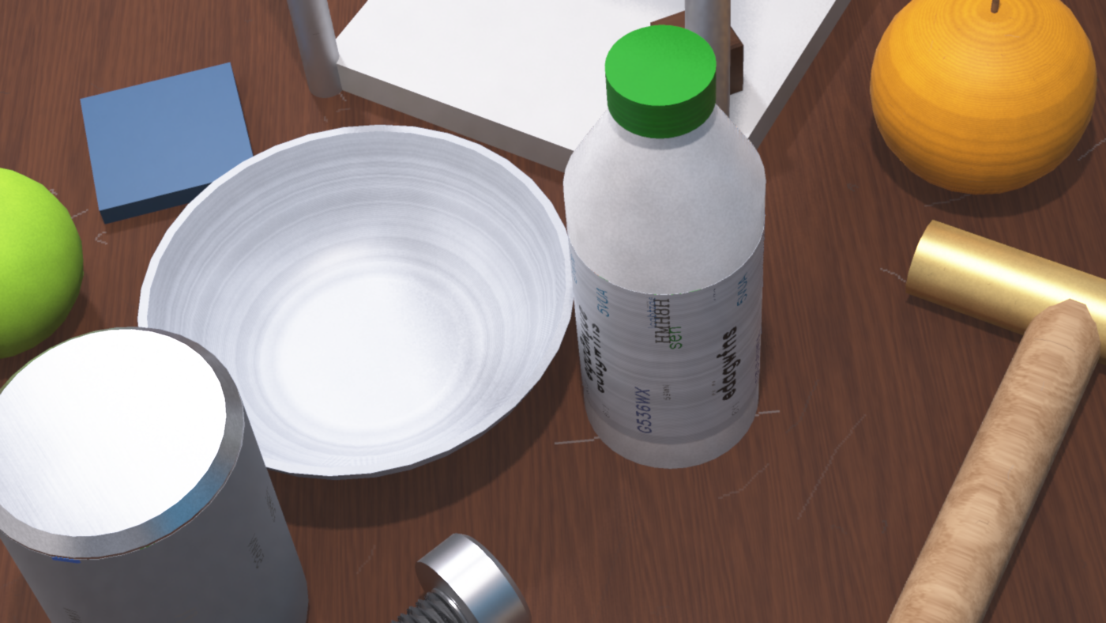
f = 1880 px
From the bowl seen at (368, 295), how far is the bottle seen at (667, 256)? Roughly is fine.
around 166 millimetres
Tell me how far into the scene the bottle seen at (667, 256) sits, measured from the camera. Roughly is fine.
around 524 millimetres
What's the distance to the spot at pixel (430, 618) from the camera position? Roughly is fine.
around 557 millimetres
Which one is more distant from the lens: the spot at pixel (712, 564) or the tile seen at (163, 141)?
the tile seen at (163, 141)
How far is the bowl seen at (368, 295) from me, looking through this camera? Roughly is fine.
around 659 millimetres
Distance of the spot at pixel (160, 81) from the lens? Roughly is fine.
around 724 millimetres
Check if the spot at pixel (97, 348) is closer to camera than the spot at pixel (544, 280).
yes
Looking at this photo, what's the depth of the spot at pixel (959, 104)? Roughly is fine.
around 622 millimetres
